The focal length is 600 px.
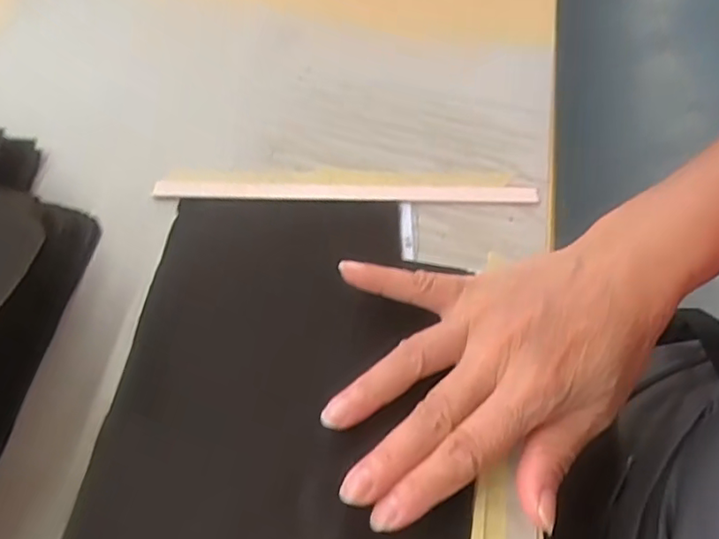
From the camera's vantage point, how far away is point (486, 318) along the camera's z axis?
0.28 metres

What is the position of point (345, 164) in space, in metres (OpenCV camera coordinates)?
(-0.008, -0.062, 0.355)

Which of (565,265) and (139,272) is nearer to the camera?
(565,265)

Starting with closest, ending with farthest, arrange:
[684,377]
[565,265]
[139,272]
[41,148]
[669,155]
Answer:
[565,265]
[139,272]
[41,148]
[684,377]
[669,155]

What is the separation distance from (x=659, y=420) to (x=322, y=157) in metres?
0.27

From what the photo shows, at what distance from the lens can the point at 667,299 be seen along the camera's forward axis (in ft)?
0.90

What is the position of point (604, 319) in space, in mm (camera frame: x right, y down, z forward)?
(108, 22, 263)

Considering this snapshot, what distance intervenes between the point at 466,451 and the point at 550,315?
0.229 ft

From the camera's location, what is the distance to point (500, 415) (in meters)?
0.26

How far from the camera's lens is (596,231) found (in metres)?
0.29

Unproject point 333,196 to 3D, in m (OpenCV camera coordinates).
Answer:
(-0.015, -0.042, 0.341)

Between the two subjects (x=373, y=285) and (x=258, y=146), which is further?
(x=258, y=146)

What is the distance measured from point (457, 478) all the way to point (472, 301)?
3.20 inches

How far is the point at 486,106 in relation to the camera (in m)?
0.37

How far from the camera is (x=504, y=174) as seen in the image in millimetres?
354

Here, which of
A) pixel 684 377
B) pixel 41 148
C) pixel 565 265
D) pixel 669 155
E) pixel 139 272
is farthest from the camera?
pixel 669 155

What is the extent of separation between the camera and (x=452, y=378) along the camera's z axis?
0.880 feet

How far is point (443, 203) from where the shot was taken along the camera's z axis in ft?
1.13

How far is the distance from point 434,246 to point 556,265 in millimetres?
72

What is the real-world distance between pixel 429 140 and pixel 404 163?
24mm

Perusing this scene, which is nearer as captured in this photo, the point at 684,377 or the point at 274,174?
the point at 274,174

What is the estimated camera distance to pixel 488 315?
0.28 metres

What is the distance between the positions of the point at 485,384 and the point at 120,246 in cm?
20.3
